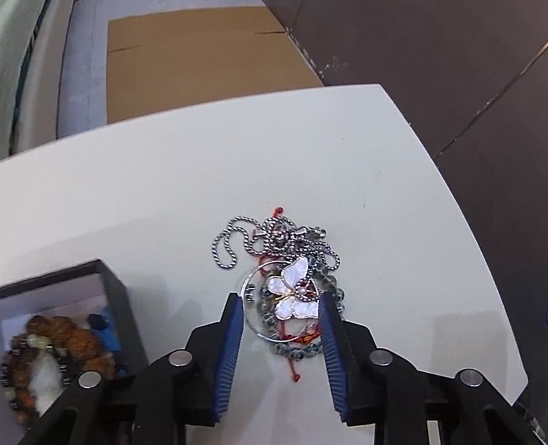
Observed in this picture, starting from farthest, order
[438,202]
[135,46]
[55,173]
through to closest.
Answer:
1. [135,46]
2. [438,202]
3. [55,173]

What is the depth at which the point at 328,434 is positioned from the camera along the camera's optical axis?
0.162 meters

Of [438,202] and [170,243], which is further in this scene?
[438,202]

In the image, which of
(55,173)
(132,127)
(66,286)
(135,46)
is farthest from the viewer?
(135,46)

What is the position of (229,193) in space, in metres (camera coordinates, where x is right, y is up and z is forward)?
(-0.031, 0.021, 0.215)

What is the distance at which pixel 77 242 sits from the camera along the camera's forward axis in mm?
174

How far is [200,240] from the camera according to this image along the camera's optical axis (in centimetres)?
19.7

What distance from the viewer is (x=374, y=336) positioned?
0.197 meters

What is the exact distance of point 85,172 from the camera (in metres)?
0.193

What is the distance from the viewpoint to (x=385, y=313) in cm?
20.5

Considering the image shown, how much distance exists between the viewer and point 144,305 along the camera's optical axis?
0.562ft

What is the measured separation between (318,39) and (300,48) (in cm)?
13.0

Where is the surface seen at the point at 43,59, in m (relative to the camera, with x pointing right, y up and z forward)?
(-0.525, 0.371, 0.469)

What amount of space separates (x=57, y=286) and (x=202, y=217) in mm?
107

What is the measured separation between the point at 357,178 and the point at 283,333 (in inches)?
5.51

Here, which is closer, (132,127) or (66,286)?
(66,286)

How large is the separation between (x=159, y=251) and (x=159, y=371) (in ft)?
0.410

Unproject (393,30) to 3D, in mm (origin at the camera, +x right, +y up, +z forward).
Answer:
(305, 495, 626)

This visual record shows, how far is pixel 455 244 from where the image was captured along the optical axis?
24.3 centimetres

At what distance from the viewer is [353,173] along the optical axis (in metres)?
0.248

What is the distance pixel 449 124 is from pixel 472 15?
0.266m

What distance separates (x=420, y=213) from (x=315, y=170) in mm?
102

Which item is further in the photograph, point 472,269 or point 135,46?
point 135,46
